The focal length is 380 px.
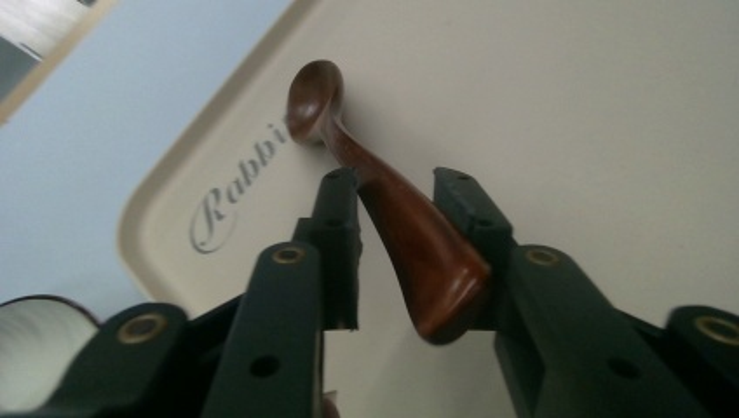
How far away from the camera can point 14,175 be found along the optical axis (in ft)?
0.950

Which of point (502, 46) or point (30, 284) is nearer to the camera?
point (502, 46)

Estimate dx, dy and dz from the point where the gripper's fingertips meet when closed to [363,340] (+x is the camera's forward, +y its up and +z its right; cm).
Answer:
(4.3, -5.7, -0.7)

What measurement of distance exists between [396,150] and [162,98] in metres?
0.185

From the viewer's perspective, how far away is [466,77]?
18.1cm

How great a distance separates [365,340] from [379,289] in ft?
0.068

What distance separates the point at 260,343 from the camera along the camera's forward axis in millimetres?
55

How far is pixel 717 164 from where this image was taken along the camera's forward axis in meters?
0.132

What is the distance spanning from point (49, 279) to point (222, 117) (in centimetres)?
14.6

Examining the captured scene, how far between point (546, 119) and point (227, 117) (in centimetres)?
17.5

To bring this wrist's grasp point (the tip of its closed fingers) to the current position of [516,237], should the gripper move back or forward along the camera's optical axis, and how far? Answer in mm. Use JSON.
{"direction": "forward", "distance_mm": 37}

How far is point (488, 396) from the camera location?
0.130 m

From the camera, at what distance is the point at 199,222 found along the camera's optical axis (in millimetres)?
203

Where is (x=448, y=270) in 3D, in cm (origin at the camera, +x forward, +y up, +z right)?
(7.9, -1.3, 1.6)

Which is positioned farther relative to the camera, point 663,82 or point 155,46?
point 155,46

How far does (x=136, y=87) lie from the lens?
0.280 metres

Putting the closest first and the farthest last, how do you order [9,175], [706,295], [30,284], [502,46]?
1. [706,295]
2. [502,46]
3. [30,284]
4. [9,175]

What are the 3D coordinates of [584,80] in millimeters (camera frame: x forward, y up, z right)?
(160, 55, 92)

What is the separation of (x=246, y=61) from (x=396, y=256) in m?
0.189

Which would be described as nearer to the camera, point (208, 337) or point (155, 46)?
point (208, 337)

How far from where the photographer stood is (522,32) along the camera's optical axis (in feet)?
0.593

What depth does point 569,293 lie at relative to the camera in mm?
65

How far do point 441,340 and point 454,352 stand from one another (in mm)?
65

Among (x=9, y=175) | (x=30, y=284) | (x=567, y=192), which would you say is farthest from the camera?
(x=9, y=175)

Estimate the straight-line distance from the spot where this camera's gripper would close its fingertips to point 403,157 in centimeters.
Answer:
7.2

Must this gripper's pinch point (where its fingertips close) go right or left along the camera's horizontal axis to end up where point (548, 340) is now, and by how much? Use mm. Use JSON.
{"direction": "right", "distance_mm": 23}

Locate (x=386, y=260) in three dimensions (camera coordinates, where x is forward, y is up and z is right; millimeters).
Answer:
(160, -22, 7)
